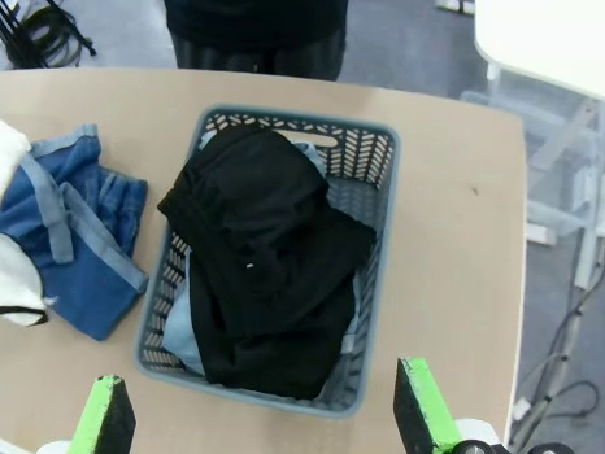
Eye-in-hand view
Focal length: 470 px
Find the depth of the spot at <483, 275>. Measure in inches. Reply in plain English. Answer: Along the camera's viewing axis, the spot at <483, 275> is 22 in out.
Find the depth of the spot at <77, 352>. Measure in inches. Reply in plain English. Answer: Along the camera's viewing axis, the spot at <77, 352> is 21 in out.
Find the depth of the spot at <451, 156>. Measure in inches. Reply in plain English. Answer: Along the camera's viewing axis, the spot at <451, 156> is 24 in out.
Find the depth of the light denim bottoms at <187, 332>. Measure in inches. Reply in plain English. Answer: Along the camera's viewing axis, the light denim bottoms at <187, 332> is 18 in out.
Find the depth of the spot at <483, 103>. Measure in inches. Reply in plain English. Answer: Along the camera's viewing axis, the spot at <483, 103> is 62 in out.
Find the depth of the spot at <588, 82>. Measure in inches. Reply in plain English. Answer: Along the camera's viewing axis, the spot at <588, 82> is 26 in out.
